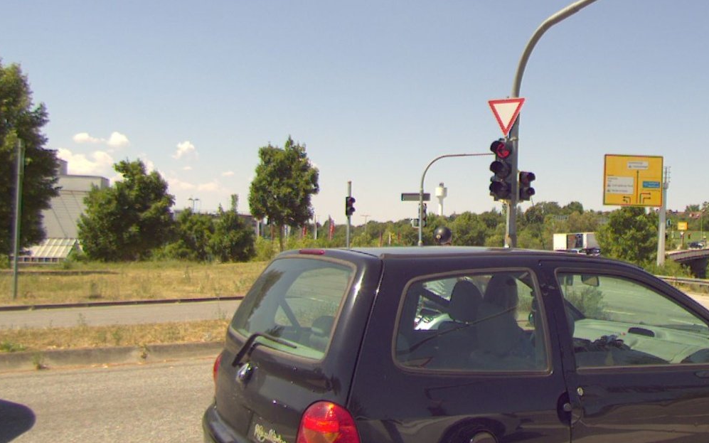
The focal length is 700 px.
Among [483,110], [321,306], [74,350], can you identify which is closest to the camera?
[321,306]

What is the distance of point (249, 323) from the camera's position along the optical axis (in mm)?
3314

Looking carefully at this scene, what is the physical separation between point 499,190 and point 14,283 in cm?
1121

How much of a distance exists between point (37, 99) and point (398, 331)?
25.2 metres

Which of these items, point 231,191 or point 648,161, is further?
point 231,191

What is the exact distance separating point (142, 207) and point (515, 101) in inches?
1289

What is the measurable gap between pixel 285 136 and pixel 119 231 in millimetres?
11328

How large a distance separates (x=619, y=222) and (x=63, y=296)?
172ft

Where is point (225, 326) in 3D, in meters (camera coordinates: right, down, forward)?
(-0.59, 0.48, 3.45)

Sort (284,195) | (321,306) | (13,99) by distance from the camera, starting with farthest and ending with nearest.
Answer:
1. (284,195)
2. (13,99)
3. (321,306)

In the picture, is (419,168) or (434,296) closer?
(434,296)

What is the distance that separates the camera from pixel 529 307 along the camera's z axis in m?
2.97

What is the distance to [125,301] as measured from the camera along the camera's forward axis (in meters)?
15.6

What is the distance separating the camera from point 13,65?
25864 millimetres

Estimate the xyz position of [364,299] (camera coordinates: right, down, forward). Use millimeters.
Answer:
(47, 293, 2763)

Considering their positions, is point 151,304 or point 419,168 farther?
point 419,168

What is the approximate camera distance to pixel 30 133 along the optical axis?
1010 inches

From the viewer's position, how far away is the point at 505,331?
381cm

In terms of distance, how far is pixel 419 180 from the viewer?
33.9 metres

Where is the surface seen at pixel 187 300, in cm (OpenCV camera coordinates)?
(-351, 165, 1585)

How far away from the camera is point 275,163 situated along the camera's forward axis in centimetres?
4598

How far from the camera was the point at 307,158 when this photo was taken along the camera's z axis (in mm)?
47993

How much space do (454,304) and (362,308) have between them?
1.33 metres
